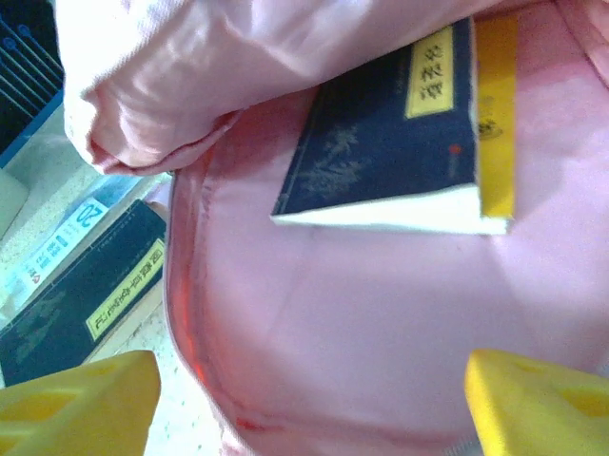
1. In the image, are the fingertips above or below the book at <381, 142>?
below
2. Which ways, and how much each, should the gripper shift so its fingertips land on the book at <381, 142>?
1.8 inches to the right, 0.7 inches up, 6.8 inches forward
